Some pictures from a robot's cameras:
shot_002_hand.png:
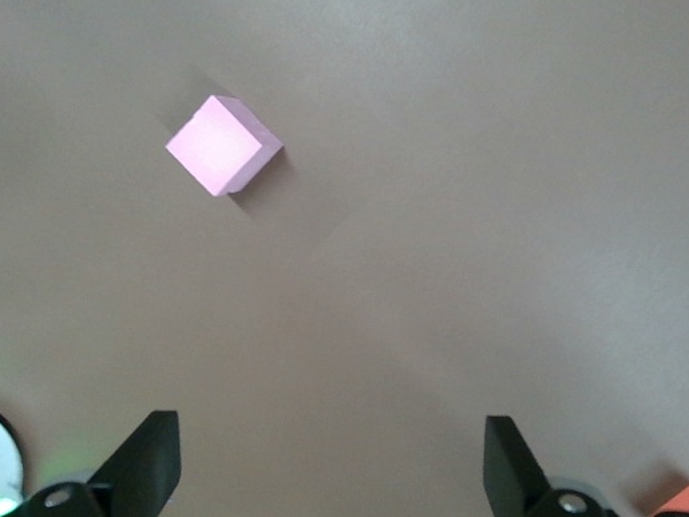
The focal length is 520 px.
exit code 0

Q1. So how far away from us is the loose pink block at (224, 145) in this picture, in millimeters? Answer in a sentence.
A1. Seen from the camera, the loose pink block at (224, 145) lies at a depth of 432 mm.

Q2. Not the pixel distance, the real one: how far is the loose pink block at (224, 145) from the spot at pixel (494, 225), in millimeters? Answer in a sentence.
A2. The distance of the loose pink block at (224, 145) from the spot at pixel (494, 225) is about 247 mm.

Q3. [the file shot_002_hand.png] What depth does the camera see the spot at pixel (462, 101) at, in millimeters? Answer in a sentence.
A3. The depth of the spot at pixel (462, 101) is 449 mm.

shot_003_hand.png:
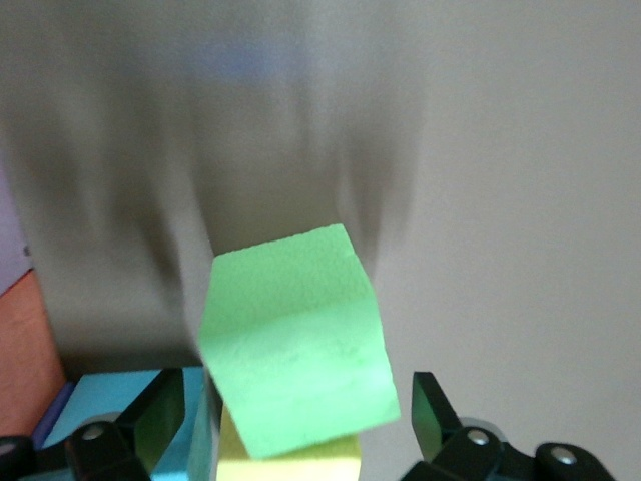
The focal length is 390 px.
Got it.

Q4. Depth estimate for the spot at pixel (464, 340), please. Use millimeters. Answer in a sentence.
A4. The spot at pixel (464, 340) sits 218 mm from the camera.

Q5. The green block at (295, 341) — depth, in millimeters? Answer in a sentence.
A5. The range from the camera to the green block at (295, 341) is 121 mm.

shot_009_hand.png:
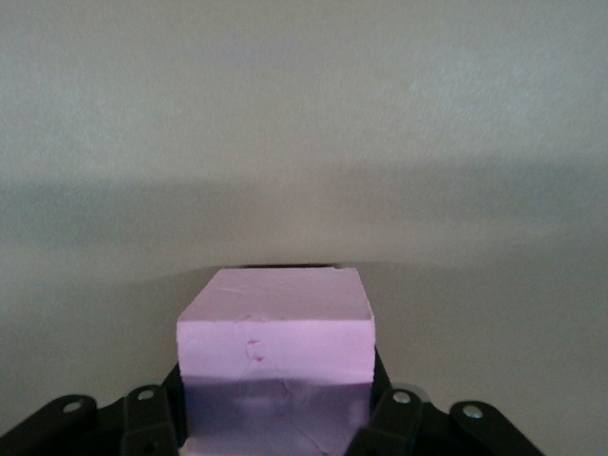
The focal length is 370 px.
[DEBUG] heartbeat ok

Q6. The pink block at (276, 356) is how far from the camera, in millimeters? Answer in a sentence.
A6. From the lens, the pink block at (276, 356) is about 116 mm away.

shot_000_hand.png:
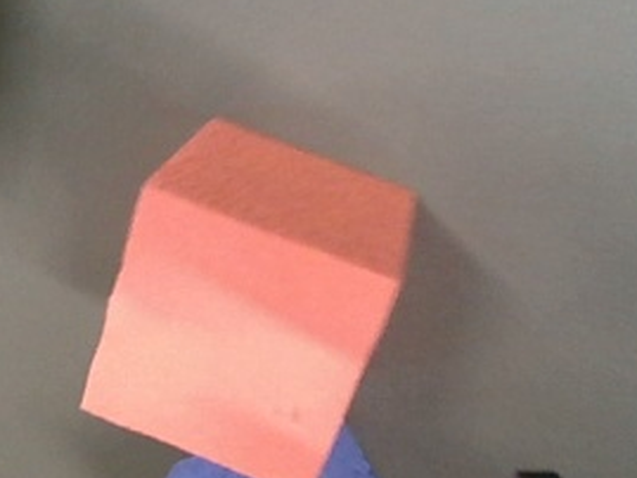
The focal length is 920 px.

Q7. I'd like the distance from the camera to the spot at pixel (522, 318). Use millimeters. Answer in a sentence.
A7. In camera coordinates, the spot at pixel (522, 318) has a depth of 261 mm.

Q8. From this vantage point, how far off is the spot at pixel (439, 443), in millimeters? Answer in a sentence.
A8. From the viewpoint of this photo, the spot at pixel (439, 443) is 279 mm away.

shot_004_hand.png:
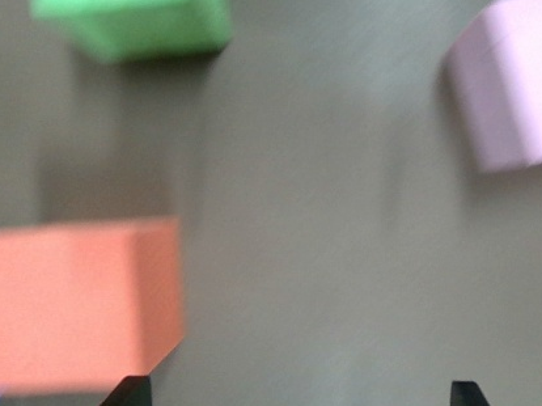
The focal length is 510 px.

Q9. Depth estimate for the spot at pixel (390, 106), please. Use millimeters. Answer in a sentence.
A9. Along the camera's viewing axis, the spot at pixel (390, 106) is 248 mm out.

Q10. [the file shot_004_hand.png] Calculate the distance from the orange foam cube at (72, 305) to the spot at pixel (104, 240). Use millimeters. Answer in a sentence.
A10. The estimated distance from the spot at pixel (104, 240) to the orange foam cube at (72, 305) is 28 mm.

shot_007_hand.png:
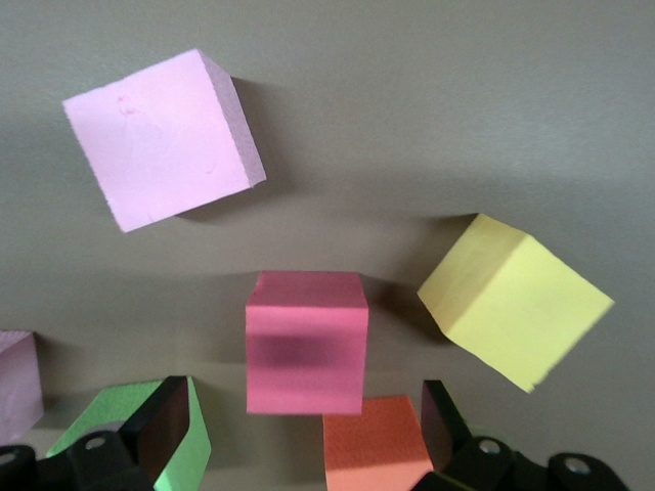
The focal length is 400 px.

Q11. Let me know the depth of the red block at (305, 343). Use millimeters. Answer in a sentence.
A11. The z-distance from the camera to the red block at (305, 343) is 196 mm.

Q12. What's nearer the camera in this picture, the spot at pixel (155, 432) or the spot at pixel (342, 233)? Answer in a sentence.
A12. Looking at the spot at pixel (155, 432) and the spot at pixel (342, 233), what sits nearer the lens is the spot at pixel (155, 432).

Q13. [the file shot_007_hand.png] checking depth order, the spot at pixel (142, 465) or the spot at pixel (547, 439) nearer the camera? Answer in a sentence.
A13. Weighing the spot at pixel (142, 465) against the spot at pixel (547, 439) for camera distance, the nearer is the spot at pixel (142, 465).

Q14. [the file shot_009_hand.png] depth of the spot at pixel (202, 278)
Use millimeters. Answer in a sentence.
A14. The image puts the spot at pixel (202, 278) at a depth of 185 mm.

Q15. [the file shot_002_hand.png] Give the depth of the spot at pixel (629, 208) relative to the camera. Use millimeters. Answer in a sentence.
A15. The z-distance from the camera to the spot at pixel (629, 208) is 445 mm.

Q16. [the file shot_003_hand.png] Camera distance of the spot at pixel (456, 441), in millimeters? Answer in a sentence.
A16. The spot at pixel (456, 441) appears at a camera distance of 103 mm.

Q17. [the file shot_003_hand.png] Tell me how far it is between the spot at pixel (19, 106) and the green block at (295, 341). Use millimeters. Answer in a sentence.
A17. The distance separating the spot at pixel (19, 106) and the green block at (295, 341) is roughly 131 mm.

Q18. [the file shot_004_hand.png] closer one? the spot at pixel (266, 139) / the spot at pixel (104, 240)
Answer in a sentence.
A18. Comparing how far the spot at pixel (266, 139) and the spot at pixel (104, 240) are from the camera, the nearer is the spot at pixel (104, 240).

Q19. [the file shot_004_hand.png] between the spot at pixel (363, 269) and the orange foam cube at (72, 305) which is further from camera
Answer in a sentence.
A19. Out of the spot at pixel (363, 269) and the orange foam cube at (72, 305), the one further from the camera is the spot at pixel (363, 269).

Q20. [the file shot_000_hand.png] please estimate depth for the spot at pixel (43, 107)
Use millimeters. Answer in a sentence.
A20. The distance between the lens and the spot at pixel (43, 107) is 261 mm.

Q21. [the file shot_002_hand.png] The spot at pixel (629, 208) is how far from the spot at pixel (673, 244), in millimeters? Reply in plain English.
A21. Straight-line distance, the spot at pixel (673, 244) to the spot at pixel (629, 208): 51 mm.

